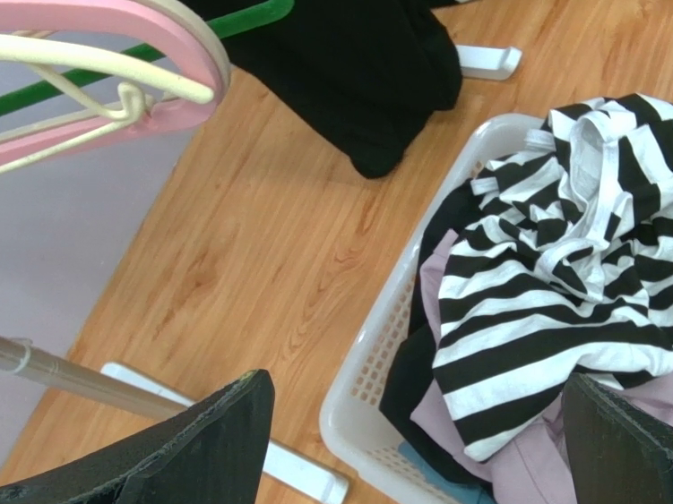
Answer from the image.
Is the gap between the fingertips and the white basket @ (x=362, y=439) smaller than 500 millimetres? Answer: yep
